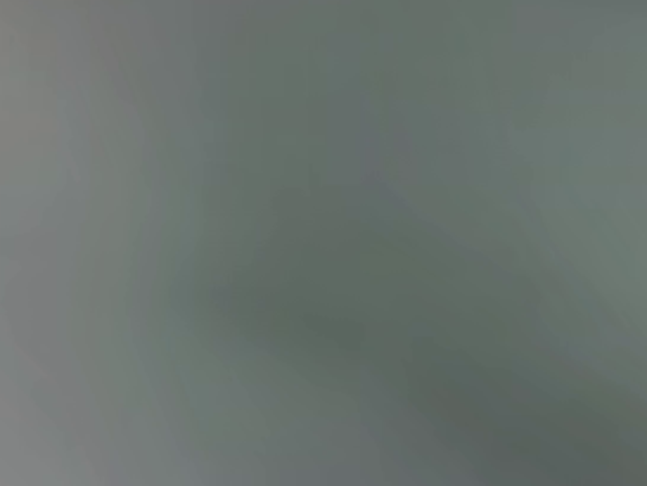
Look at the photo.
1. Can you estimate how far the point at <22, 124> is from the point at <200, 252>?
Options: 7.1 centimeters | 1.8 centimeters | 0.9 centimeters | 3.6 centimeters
3.6 centimeters
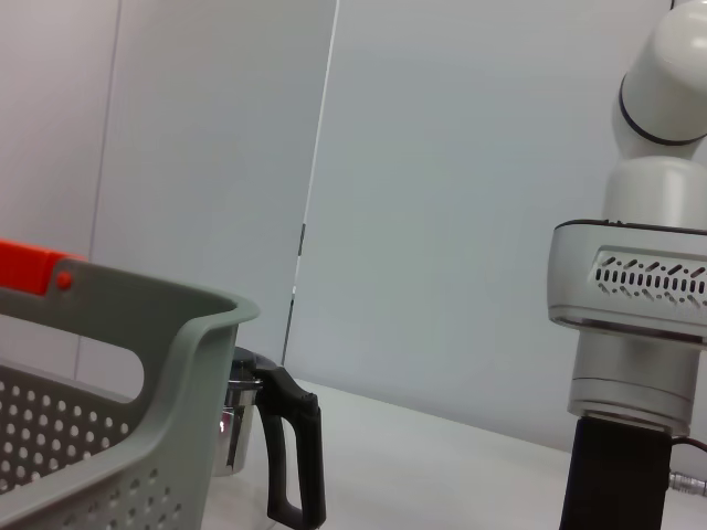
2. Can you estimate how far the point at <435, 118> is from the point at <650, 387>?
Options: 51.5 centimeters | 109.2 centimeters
51.5 centimeters
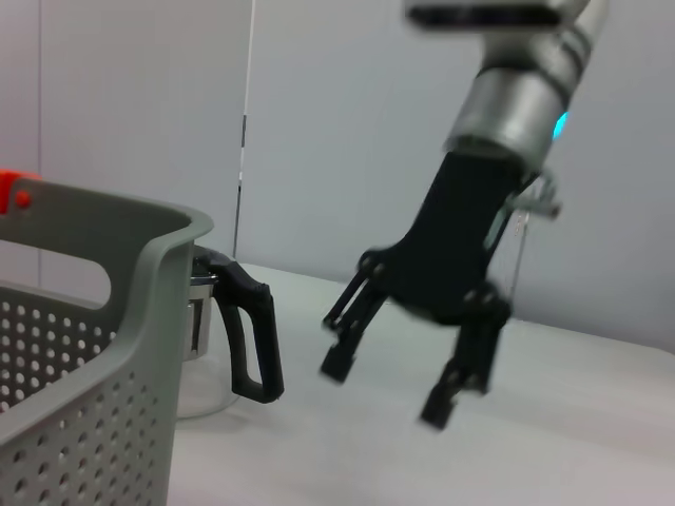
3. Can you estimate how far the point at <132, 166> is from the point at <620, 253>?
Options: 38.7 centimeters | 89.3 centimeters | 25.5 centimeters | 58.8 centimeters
58.8 centimeters
